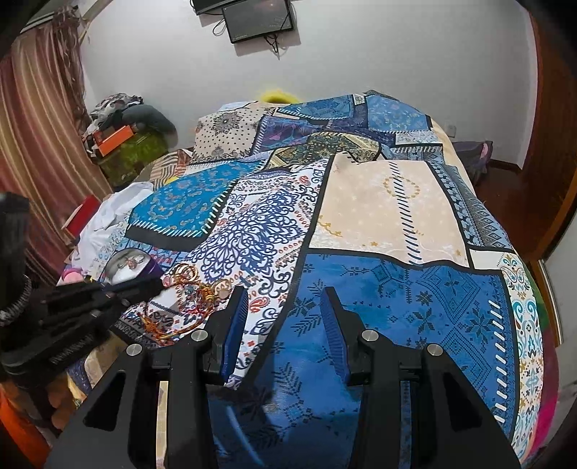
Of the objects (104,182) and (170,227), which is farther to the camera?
(104,182)

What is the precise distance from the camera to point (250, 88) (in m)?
1.239

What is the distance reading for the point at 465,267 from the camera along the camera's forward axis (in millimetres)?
153

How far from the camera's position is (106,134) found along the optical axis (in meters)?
1.102

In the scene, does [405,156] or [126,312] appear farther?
[405,156]

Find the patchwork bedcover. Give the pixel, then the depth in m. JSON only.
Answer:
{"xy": [390, 216], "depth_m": 0.233}

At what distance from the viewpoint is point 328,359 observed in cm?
11.2

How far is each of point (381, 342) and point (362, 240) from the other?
138 millimetres

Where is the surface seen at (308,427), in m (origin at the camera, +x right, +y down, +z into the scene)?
(0.014, 0.094, 0.081)

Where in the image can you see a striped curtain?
[32, 144]

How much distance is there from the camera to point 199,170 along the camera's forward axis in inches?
24.30

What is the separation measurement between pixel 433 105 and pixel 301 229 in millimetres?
1566

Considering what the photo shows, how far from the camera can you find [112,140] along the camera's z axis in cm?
111.0

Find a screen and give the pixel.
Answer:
(260, 18)

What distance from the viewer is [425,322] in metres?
0.125

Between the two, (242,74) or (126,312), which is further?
(242,74)

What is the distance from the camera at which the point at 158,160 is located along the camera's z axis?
3.481 ft

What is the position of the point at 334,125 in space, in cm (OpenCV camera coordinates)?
(16.2, -34.2, 59.7)

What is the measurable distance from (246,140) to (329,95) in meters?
0.965

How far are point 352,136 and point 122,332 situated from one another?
538mm
